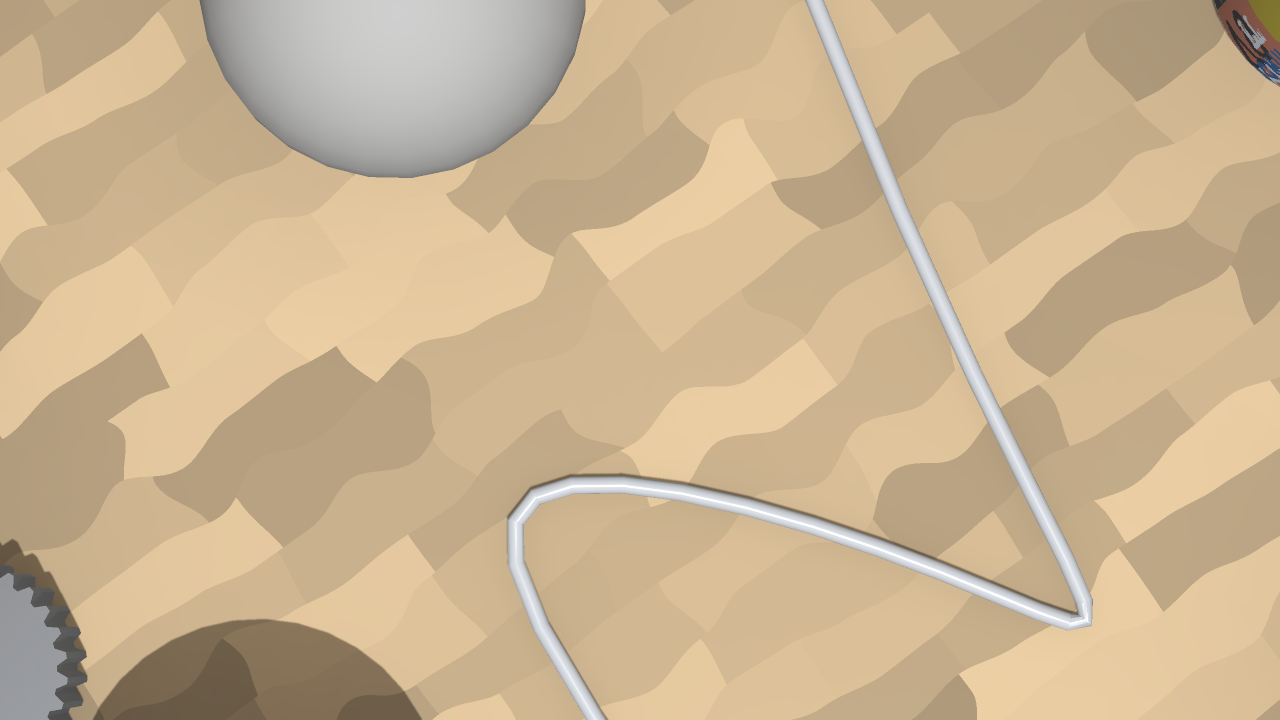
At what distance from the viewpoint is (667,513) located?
63.3cm

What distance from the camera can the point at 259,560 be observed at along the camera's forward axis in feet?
2.075

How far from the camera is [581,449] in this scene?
24.96 inches

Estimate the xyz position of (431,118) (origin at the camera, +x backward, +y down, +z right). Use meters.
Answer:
(-0.585, -0.040, -0.035)

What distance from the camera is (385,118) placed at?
22.99 inches

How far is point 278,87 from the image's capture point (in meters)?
0.586

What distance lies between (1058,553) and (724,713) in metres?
0.066

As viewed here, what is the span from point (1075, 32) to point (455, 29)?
0.126 meters

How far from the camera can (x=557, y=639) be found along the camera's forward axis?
629 mm

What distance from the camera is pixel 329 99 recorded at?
583mm

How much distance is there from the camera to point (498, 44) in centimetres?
58.2

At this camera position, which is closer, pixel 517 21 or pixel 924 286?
pixel 517 21

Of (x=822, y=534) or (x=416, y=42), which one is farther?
(x=822, y=534)

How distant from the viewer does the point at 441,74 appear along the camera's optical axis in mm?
580

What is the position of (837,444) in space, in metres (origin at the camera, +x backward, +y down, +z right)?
(-0.634, 0.015, 0.036)

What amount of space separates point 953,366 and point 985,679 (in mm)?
57

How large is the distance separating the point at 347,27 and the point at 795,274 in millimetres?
105

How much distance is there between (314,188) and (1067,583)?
15.3 centimetres

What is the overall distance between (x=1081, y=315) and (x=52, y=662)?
0.193 m

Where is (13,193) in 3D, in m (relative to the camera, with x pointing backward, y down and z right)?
(-0.637, -0.030, -0.114)
